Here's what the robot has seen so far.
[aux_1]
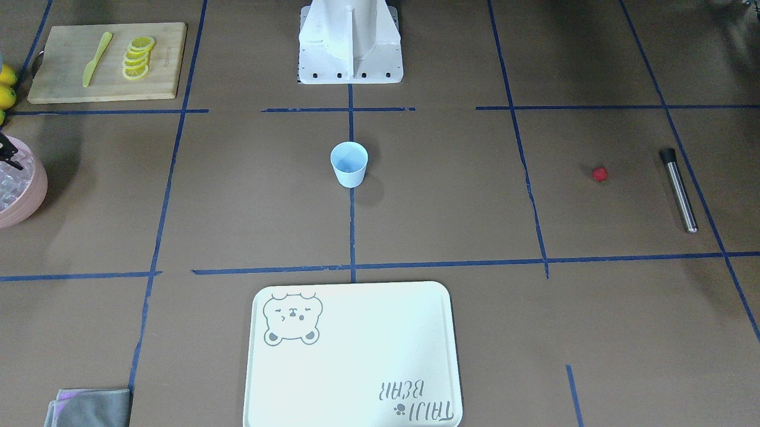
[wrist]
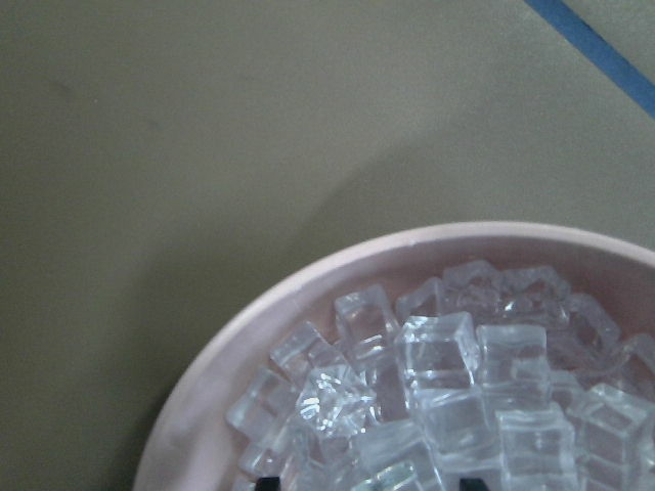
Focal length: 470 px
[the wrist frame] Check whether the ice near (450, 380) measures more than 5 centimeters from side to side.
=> no
